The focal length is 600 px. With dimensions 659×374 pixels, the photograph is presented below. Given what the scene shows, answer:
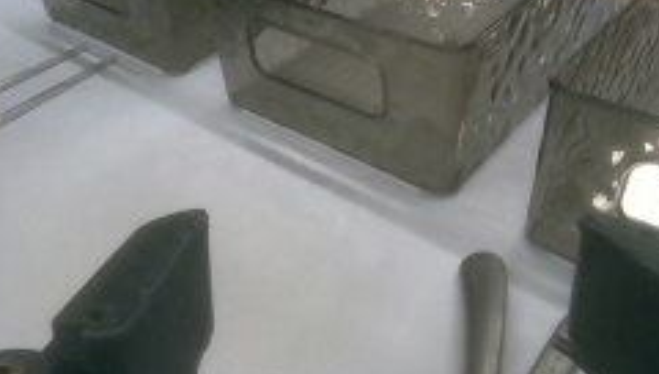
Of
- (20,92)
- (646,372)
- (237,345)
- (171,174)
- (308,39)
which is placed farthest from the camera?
(20,92)

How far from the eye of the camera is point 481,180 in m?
0.288

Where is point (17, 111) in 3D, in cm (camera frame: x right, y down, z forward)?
(-18.6, -4.5, 36.0)

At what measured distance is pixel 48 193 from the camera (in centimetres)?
30.1

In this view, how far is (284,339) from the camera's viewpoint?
0.226 meters

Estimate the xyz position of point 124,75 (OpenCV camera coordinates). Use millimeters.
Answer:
(-130, -70, 384)

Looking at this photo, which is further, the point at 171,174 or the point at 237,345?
the point at 171,174

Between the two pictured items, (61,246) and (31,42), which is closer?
(61,246)

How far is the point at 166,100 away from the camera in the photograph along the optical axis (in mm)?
359

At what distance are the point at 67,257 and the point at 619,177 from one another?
0.228m

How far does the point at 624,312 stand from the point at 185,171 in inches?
9.91

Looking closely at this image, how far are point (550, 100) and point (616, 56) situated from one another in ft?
0.236

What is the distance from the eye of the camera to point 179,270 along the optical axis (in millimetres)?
82

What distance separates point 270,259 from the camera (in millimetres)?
257

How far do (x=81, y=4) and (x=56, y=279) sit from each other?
0.222 m

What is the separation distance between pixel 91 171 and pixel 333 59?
0.138 meters

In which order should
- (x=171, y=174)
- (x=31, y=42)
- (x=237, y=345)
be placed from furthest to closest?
(x=31, y=42), (x=171, y=174), (x=237, y=345)

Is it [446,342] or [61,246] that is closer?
[446,342]

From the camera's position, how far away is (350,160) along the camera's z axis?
0.999ft

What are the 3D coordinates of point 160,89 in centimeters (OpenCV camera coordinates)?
(-10.3, -5.9, 37.0)

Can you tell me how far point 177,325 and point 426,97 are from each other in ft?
0.612

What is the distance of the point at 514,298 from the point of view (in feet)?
0.766

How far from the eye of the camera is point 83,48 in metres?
0.416
